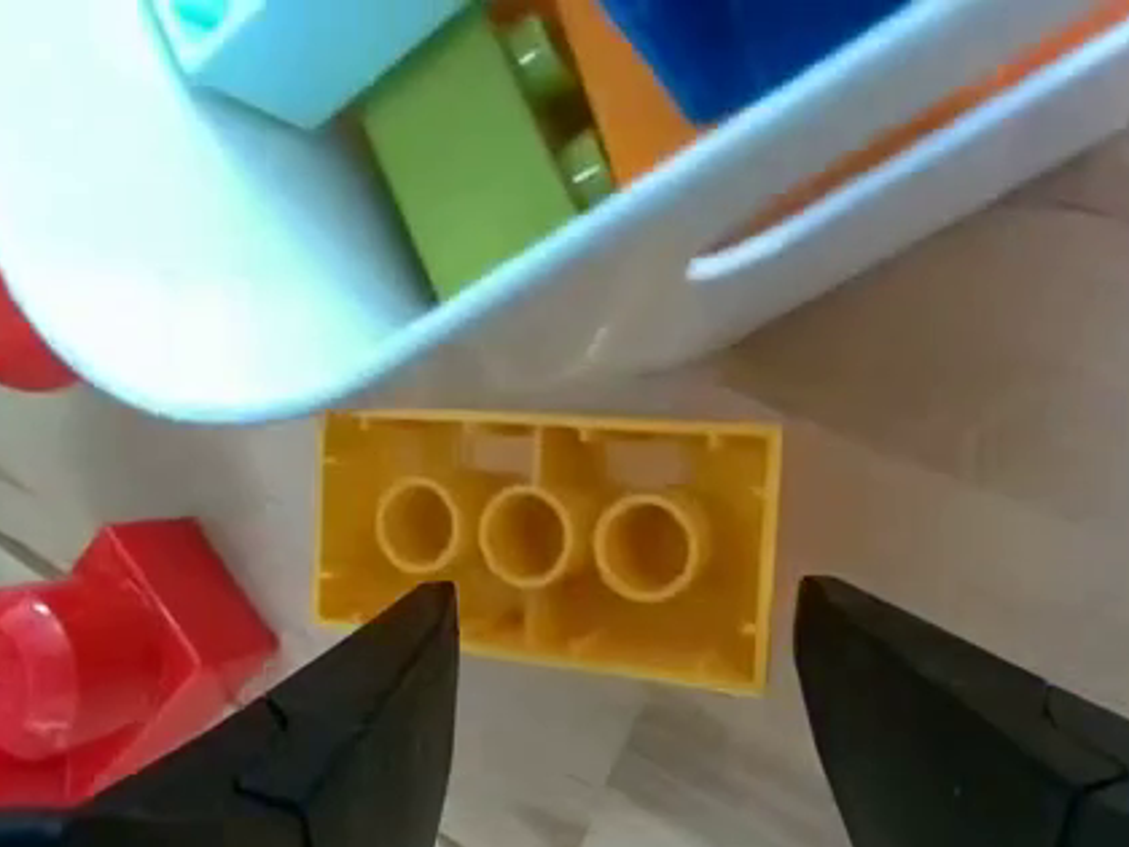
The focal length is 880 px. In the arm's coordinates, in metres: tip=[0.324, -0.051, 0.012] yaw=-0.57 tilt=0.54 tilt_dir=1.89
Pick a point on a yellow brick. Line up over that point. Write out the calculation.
Yellow brick: pixel (547, 549)
Where the gripper would land: (648, 626)
Error right in the picture ≈ -0.015 m
Error up in the picture ≈ 0.008 m
Picture right, in the arm's axes = (cos(yaw), sin(yaw)) = (cos(-0.57), sin(-0.57)) = (0.842, -0.540)
Picture up, in the arm's axes = (-sin(yaw), cos(yaw)) = (0.540, 0.842)
Move = error right × picture right + error up × picture up = -0.015 × (0.842, -0.540) + 0.008 × (0.540, 0.842) = (-0.008, 0.015) m
Target = tip + move = (0.324, -0.051) + (-0.008, 0.015) = (0.316, -0.036) m
Length of the move = √((-0.008)² + 0.015²) = 0.017 m
Already lined up (within 0.02 m)? 0.017 < 0.02, so yes
